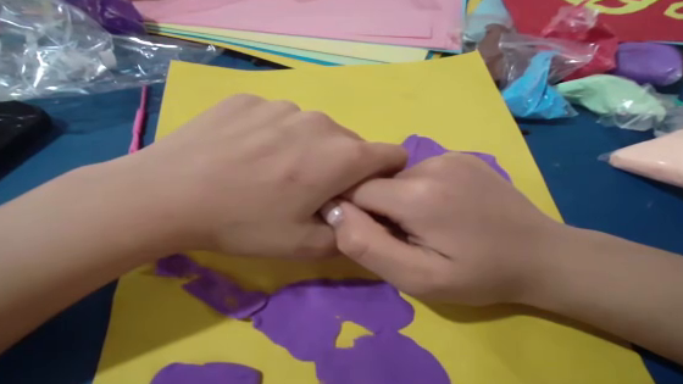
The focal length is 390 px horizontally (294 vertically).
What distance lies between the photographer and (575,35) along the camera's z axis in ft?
0.895

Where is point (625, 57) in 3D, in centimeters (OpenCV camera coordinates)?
(19.9, -12.5, 28.1)

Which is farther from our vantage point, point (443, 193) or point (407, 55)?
point (407, 55)

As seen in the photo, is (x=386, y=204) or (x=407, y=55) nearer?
(x=386, y=204)

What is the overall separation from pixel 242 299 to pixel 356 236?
0.071 metres

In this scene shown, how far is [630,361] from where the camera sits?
0.512 ft

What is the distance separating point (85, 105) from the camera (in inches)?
9.91

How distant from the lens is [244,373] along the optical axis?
5.70 inches

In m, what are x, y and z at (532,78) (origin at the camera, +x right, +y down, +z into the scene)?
(0.119, -0.094, 0.248)

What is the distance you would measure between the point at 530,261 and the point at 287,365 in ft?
0.344

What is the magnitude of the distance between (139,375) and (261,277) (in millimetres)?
65

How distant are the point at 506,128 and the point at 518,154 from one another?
0.075 ft

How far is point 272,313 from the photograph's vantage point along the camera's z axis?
16.0 centimetres

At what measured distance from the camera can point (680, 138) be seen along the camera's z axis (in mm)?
215

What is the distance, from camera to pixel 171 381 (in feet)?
0.467

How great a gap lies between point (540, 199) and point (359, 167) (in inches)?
4.64

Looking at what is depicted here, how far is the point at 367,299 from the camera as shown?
6.58 inches

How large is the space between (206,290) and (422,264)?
98 millimetres

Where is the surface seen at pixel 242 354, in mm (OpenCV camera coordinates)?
(-39, 85, 150)

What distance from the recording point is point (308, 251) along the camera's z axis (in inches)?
5.55
